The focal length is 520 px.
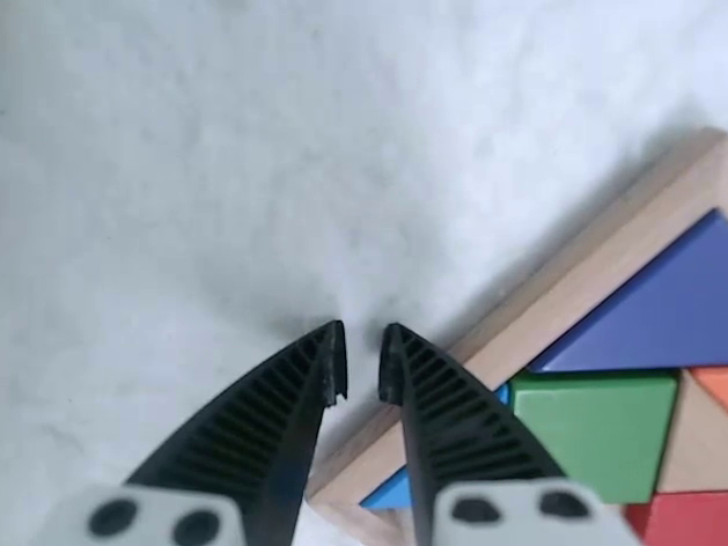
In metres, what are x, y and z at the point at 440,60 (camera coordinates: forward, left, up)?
(0.103, -0.015, 0.042)

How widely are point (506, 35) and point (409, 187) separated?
1.37 inches

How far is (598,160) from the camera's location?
0.361ft

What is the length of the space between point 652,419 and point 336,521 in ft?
0.259

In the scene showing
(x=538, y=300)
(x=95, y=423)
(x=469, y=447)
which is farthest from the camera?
(x=95, y=423)

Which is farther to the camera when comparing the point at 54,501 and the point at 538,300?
the point at 54,501

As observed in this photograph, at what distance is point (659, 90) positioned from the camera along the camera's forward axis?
105 millimetres

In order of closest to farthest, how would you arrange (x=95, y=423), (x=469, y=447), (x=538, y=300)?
(x=469, y=447)
(x=538, y=300)
(x=95, y=423)

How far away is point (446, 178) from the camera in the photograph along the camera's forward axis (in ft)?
0.365

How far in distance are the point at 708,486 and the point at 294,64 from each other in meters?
0.136

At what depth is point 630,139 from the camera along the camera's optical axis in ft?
0.357

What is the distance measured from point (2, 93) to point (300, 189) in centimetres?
6.1

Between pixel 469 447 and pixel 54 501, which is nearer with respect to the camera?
pixel 469 447

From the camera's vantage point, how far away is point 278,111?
106 mm

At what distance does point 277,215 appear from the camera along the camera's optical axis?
0.114 meters

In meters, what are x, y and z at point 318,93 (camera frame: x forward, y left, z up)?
(0.105, 0.009, 0.036)

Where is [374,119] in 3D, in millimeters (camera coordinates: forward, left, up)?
(107, -2, 31)

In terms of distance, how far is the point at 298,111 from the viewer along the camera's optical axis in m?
0.106

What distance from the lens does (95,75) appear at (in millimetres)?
104

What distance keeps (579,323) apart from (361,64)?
0.070 meters

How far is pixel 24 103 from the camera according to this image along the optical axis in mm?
105

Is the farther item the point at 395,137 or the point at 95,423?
the point at 95,423

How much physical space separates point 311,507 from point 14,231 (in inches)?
3.68
